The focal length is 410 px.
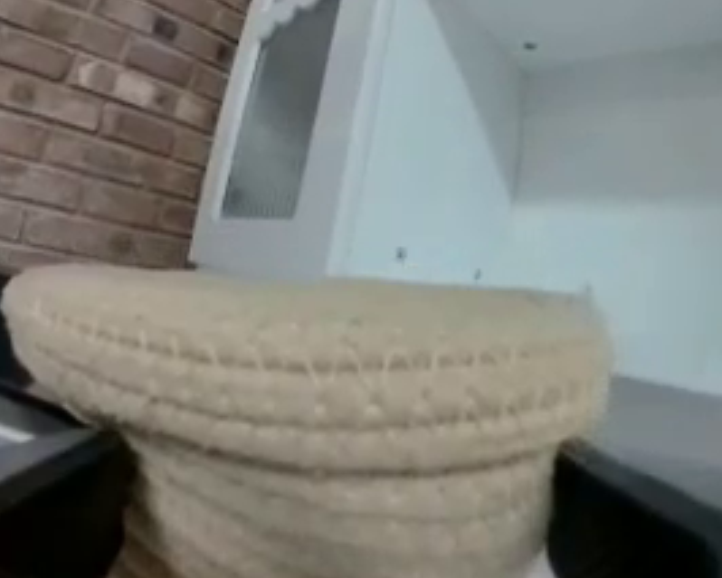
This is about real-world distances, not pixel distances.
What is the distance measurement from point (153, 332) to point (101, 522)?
0.136 ft

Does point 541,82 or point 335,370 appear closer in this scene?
point 335,370

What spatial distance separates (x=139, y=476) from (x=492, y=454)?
0.065 meters

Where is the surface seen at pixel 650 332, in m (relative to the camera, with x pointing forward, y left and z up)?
(0.356, -0.280, -0.047)

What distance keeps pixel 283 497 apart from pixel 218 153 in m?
0.501

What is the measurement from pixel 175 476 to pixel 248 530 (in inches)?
0.63

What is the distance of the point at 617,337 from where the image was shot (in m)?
0.379

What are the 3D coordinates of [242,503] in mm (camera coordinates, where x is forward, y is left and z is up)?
(63, 19, -36)

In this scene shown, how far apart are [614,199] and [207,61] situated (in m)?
0.623

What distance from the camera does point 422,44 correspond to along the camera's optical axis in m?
0.328

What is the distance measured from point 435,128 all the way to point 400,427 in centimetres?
34.6

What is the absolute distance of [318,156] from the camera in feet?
1.043

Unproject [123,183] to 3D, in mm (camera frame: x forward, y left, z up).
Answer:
(540, 351, 151)

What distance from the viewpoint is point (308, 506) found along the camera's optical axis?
0.061 meters

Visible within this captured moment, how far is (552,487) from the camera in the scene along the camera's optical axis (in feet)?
0.242

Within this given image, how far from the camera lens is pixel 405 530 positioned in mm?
61

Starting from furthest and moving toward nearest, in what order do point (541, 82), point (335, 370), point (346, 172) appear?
point (541, 82)
point (346, 172)
point (335, 370)

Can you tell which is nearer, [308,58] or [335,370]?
[335,370]

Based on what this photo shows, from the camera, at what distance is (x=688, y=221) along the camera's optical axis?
1.085ft

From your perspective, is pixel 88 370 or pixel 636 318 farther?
pixel 636 318

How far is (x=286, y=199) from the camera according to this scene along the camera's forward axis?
0.352 meters

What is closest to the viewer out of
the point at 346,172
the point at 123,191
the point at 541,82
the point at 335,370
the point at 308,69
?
the point at 335,370

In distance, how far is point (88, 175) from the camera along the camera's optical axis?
0.504 meters
